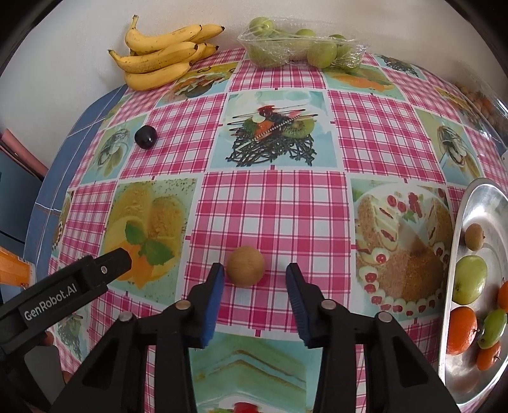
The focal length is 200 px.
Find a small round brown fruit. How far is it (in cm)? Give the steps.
Position in the image: (246, 263)
Edge pixels: (229, 277), (262, 255)
Span in the image = sqrt((262 - 229)^2 + (277 - 255)^2) = 40 px
Real span: about 2.6 cm
Distance = focal length * real span / span in the image = 200 * 2.6 / 40 = 13.0 cm
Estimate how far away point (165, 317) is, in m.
0.066
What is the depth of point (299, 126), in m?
0.173
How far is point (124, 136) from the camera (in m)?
0.230
